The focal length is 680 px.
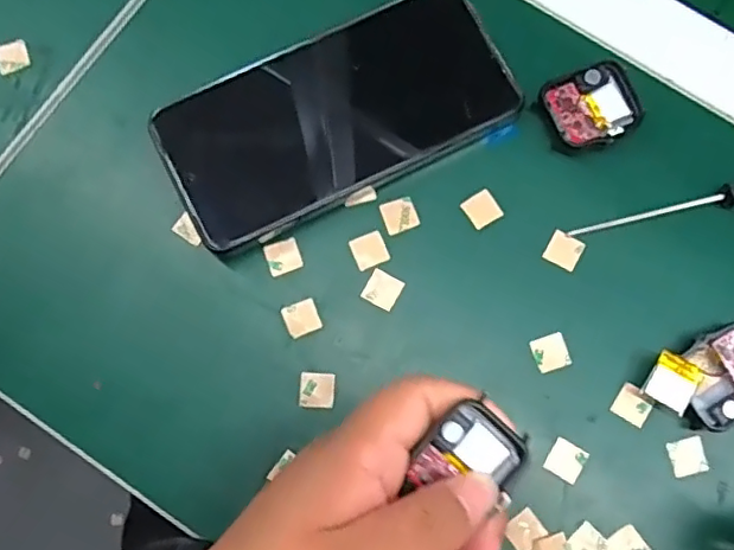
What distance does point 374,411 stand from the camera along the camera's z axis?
0.791 feet

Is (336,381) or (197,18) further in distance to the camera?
(197,18)

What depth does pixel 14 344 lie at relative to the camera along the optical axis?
31.6 cm

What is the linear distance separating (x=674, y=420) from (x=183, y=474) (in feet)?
0.717

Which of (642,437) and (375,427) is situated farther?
(642,437)

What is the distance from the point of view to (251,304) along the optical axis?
1.034 ft

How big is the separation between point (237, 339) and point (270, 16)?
166 millimetres

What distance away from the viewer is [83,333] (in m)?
0.315

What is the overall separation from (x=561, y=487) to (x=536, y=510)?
1.5 cm

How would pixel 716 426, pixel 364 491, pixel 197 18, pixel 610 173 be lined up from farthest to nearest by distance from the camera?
1. pixel 197 18
2. pixel 610 173
3. pixel 716 426
4. pixel 364 491

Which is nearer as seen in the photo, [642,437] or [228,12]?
[642,437]

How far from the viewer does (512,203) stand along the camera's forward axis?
0.318 m

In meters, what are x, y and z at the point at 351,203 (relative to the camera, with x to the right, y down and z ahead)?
(-0.007, -0.034, 0.320)

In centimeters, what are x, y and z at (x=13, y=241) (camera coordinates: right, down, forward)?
(-16.4, -1.5, 32.5)

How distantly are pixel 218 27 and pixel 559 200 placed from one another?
0.190m

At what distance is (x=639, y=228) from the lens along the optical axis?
311 mm

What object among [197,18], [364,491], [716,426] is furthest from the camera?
[197,18]

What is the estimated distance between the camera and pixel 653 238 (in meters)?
0.309

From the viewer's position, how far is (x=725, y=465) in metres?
0.285

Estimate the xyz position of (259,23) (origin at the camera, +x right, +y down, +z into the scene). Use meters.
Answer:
(-0.054, -0.127, 0.352)

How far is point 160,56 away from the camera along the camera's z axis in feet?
1.140

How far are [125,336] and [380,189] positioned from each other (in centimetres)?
13.5

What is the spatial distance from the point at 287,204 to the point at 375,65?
0.256 feet
